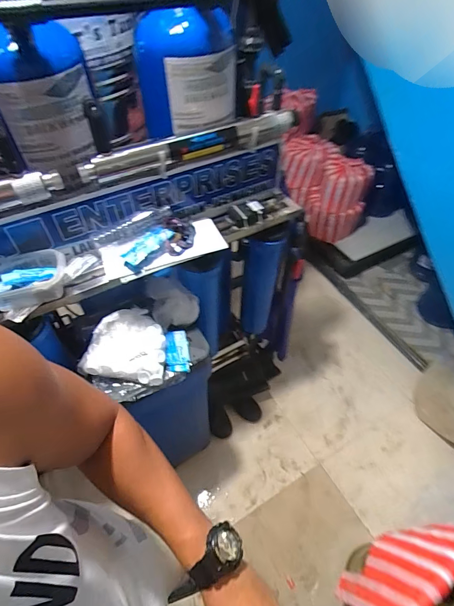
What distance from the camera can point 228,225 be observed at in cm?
90.3

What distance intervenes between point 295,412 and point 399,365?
0.62m

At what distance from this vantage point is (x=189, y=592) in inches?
46.52

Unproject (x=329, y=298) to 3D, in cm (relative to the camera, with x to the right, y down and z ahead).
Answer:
(61.1, -3.0, 197.7)

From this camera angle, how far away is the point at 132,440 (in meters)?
0.43

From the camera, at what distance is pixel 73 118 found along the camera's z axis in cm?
69.9

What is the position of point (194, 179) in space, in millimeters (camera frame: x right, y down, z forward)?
(-83, -314, 848)

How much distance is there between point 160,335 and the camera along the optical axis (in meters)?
0.89

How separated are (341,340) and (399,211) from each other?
961 millimetres

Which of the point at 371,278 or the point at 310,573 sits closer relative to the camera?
the point at 310,573

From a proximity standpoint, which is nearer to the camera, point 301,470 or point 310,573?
point 310,573

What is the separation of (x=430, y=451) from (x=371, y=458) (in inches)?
9.65

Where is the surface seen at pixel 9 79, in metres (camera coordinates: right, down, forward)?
(-0.403, -0.413, 0.615)

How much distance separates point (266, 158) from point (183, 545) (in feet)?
2.82

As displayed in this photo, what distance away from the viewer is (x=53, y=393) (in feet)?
0.94

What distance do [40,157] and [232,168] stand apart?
450mm

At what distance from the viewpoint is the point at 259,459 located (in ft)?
4.73

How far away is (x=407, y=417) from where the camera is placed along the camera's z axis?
154.5cm

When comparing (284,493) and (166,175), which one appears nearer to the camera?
(166,175)

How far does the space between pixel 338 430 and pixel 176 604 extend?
36.27 inches

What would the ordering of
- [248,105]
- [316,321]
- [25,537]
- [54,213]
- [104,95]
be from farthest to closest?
[316,321], [104,95], [248,105], [54,213], [25,537]

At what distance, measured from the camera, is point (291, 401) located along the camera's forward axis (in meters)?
1.62

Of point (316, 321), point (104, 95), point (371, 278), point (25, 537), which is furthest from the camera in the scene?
point (371, 278)
